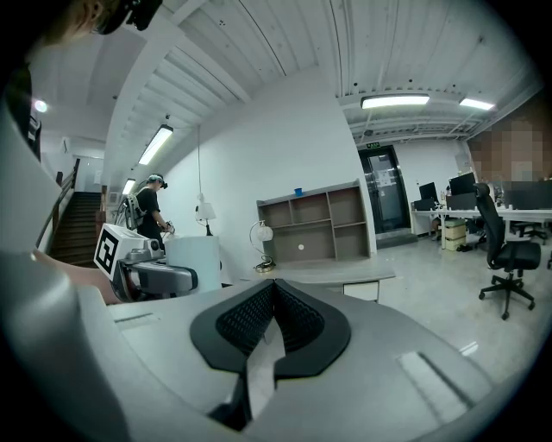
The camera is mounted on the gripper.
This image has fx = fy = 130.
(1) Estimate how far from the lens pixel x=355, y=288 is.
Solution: Looks like 613 millimetres.
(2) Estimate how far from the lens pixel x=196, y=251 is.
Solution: Looks like 144 millimetres.
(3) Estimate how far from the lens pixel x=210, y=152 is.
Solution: Looks like 1631 millimetres.
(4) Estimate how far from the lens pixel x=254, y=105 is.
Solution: Looks like 1337 millimetres.
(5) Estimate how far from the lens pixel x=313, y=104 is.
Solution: Looks like 1058 millimetres.
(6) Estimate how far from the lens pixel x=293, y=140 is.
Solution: Looks like 1164 millimetres.
